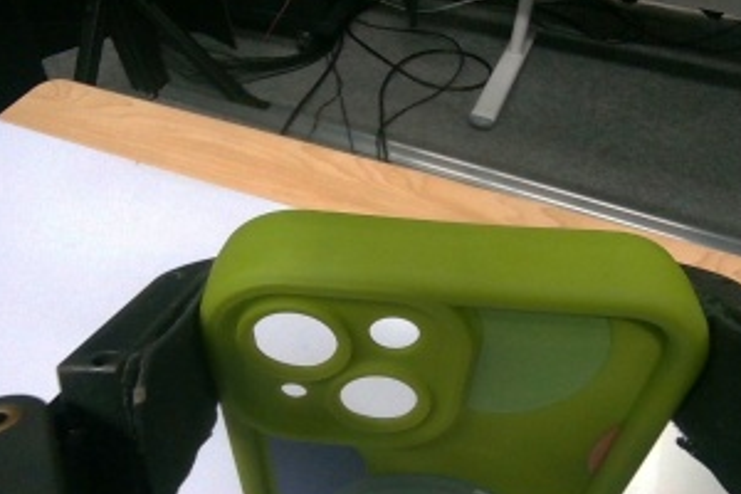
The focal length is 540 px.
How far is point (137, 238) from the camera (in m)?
0.427
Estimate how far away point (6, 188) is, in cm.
45.9
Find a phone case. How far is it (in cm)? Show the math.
Location: (458, 364)
Opposite edges: (218, 384), (690, 384)
Size in pixels = 690 - 218 = 472 px
Actual size ~ 7.0 cm
Distance from the camera = focal length * actual size / size in pixels = 540 * 7.0 / 472 = 8.0 cm
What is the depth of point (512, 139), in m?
1.477
